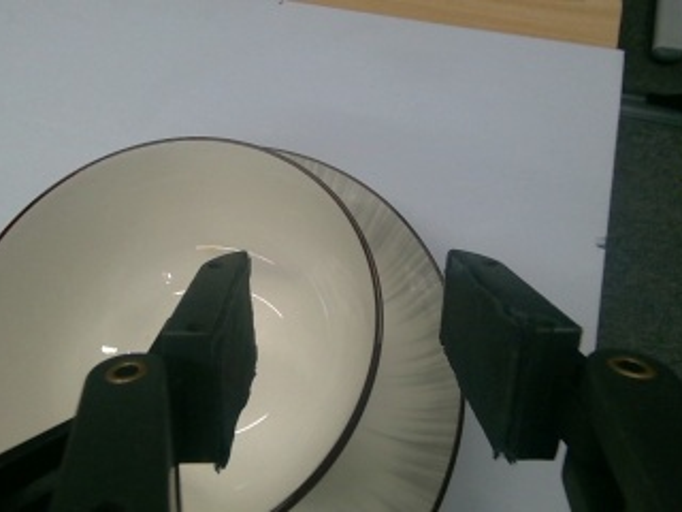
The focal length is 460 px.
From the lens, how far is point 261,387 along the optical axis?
0.174m

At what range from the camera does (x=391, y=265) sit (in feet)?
0.562

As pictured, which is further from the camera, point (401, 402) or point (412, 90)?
point (412, 90)

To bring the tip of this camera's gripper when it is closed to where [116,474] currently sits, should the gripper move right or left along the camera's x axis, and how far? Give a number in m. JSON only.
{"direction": "left", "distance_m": 0.024}

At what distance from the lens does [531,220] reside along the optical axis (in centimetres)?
21.1

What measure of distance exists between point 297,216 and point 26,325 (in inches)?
4.42

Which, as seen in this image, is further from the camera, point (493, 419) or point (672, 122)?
point (672, 122)

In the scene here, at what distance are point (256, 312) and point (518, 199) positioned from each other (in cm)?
12.8

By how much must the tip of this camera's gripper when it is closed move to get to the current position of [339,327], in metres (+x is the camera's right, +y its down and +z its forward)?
(-0.001, 0.020, 0.059)

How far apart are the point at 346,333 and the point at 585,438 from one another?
10.6cm

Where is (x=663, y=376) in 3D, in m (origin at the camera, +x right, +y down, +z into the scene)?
(0.044, 0.016, 0.066)

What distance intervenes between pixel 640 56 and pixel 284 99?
1.261m

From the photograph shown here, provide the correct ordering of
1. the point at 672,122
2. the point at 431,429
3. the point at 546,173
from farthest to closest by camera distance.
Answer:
the point at 672,122 > the point at 546,173 > the point at 431,429

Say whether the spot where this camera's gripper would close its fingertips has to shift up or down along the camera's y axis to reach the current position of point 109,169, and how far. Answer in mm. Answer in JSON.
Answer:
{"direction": "up", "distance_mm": 41}

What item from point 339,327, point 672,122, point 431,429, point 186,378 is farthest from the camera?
point 672,122

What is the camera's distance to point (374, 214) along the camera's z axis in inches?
7.00

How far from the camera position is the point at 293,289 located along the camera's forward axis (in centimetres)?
18.3

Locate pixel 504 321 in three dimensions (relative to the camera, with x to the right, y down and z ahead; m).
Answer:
(0.026, 0.011, 0.077)

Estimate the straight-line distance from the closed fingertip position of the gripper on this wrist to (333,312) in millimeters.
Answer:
62

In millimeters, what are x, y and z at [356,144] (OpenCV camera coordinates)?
(8, -56, 231)

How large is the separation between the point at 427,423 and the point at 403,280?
49 millimetres

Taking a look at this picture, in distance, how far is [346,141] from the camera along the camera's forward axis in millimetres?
233

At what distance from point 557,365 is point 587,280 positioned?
14.2 centimetres

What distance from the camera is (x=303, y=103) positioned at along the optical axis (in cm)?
24.5

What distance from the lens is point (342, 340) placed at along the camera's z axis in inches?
6.69

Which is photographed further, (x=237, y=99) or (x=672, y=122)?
(x=672, y=122)

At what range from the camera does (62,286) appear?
178mm
